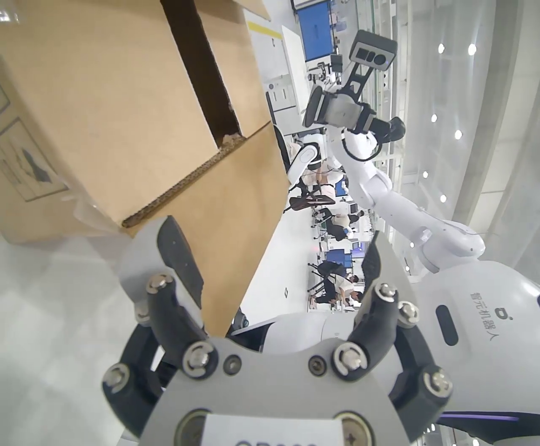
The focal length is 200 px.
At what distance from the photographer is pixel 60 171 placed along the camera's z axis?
3.09 inches

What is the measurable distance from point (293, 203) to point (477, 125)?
4832 millimetres

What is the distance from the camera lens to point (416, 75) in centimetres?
485.1

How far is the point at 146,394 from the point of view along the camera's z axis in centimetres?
6.1

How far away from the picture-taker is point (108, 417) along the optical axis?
0.683 feet

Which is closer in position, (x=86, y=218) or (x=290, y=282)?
(x=86, y=218)

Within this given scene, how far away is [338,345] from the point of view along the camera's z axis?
60 mm

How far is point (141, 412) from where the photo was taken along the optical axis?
0.182 feet

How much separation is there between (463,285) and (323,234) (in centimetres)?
512.0

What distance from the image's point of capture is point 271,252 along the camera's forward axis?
275.5 cm

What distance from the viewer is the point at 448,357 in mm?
294

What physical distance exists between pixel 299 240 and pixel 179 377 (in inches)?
155.71

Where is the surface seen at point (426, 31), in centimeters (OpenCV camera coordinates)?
(355.8, -451.9, 425.6)

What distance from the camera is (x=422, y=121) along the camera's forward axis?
212.04 inches

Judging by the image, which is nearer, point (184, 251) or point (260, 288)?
point (184, 251)

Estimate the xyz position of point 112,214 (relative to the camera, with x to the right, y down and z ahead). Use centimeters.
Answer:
(-7.9, -0.4, 9.5)

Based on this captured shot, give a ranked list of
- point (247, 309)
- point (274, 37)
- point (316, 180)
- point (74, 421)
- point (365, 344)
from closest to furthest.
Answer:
1. point (365, 344)
2. point (74, 421)
3. point (247, 309)
4. point (316, 180)
5. point (274, 37)

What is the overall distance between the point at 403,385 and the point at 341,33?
723.2 cm

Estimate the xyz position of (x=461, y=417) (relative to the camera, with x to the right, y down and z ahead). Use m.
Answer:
(0.280, 0.293, 0.258)

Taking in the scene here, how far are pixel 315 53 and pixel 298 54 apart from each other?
489.4 cm

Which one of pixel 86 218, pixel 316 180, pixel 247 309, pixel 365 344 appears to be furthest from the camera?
pixel 316 180

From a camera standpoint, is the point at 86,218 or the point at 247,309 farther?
the point at 247,309

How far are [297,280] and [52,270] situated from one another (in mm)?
3617
